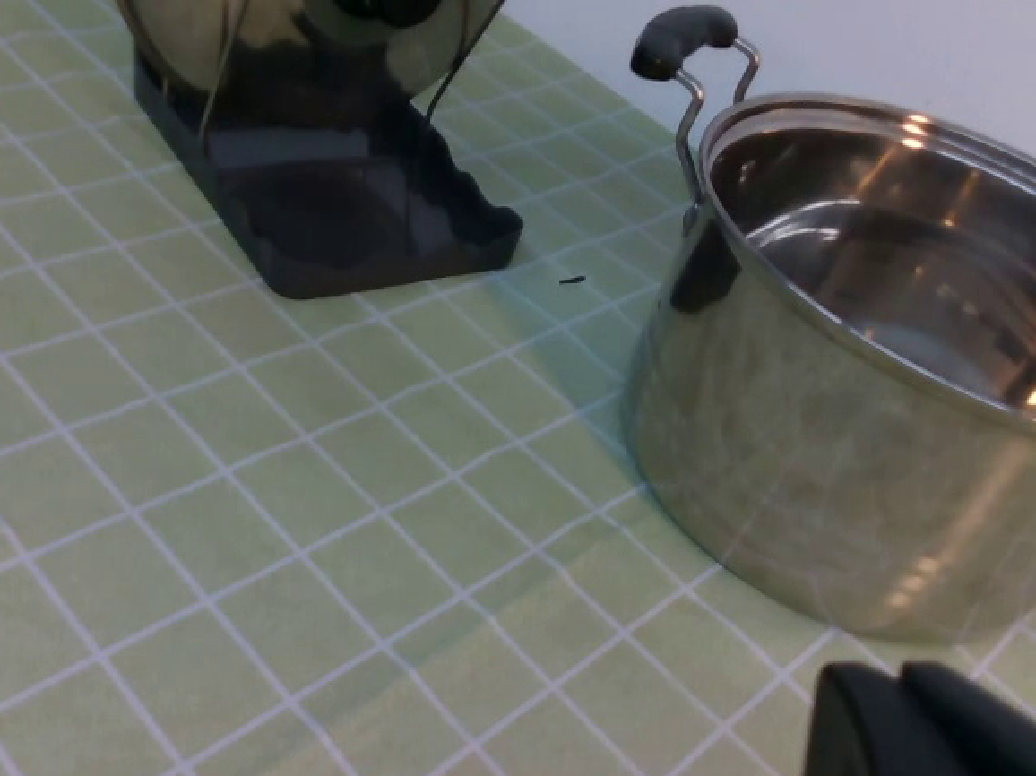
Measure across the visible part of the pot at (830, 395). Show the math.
Real size ≈ 23.6 cm
Opposite edges: (829, 97), (829, 620)
Apparent size = 620 - 97 = 523 px
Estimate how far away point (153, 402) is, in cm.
44.9
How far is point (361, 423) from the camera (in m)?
0.470
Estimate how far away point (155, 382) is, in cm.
45.7
